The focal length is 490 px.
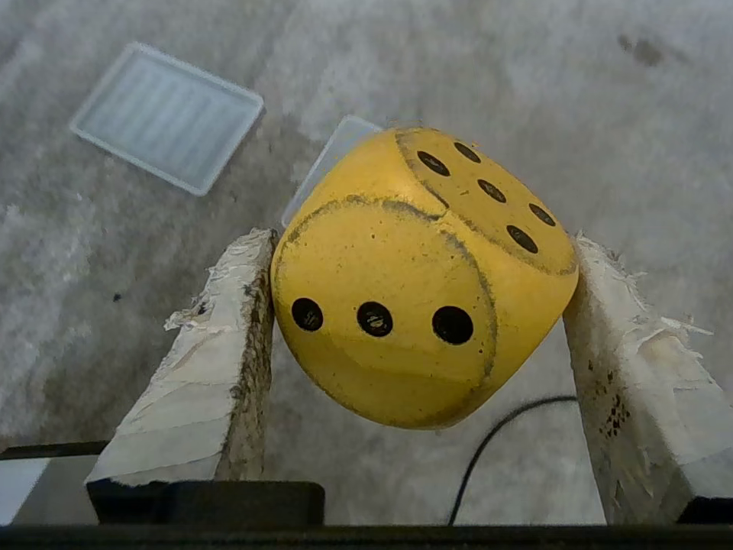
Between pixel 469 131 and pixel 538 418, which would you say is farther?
pixel 469 131

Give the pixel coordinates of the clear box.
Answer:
[328,160]

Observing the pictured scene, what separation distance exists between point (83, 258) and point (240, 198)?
0.809 feet

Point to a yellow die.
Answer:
[420, 306]

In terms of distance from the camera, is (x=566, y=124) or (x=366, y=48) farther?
(x=366, y=48)

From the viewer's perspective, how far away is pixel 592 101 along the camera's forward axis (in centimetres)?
70.6

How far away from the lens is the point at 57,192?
2.490ft

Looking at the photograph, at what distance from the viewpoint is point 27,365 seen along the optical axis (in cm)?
68.9

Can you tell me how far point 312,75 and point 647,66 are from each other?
50.3cm

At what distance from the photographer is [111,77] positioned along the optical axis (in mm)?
806

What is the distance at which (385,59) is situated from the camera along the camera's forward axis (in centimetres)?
76.1

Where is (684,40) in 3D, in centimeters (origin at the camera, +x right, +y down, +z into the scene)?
(47.6, -35.1, 71.8)

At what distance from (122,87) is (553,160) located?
0.683m

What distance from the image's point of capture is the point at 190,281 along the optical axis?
69.5 centimetres

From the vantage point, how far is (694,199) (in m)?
0.653

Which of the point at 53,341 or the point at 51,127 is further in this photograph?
the point at 51,127

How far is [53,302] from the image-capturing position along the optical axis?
711mm

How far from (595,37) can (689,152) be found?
0.224m

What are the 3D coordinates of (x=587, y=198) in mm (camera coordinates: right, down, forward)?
(304, -105, 668)
